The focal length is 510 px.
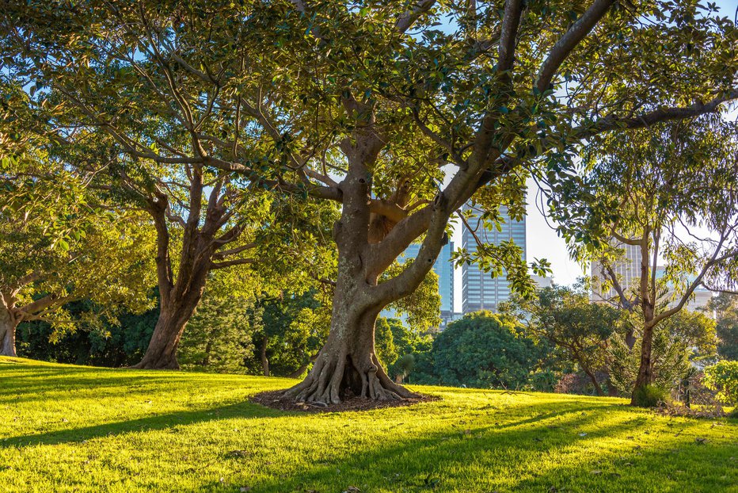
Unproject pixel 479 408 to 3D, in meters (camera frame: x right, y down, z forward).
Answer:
(2.35, 3.44, 10.79)

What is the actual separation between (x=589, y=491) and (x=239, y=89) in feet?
22.4

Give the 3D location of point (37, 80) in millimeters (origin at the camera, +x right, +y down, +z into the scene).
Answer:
(-5422, -2714, 8312)

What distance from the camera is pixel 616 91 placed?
10500 mm

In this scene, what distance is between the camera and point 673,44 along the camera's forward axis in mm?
8461

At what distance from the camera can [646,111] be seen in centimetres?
964

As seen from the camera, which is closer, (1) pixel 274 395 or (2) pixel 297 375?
(1) pixel 274 395

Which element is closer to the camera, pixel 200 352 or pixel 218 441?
pixel 218 441

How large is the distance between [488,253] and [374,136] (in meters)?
3.99

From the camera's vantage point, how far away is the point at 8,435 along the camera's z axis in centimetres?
681

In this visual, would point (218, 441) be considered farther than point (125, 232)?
No

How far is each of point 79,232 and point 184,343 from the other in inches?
986

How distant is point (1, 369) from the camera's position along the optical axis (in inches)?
577

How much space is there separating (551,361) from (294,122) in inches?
1337

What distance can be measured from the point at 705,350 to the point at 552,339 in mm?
9011

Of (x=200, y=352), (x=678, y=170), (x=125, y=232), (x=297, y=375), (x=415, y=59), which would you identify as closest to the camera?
(x=415, y=59)

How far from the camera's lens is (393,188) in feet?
41.9

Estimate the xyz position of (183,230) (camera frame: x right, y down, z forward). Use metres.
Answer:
(-7.74, -0.68, 21.17)

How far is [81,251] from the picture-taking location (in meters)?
19.7

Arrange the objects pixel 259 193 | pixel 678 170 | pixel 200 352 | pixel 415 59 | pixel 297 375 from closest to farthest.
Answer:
1. pixel 415 59
2. pixel 259 193
3. pixel 678 170
4. pixel 200 352
5. pixel 297 375

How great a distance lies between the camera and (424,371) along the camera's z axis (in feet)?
166

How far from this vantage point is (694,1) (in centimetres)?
742

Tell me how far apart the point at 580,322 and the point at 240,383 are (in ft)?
66.9
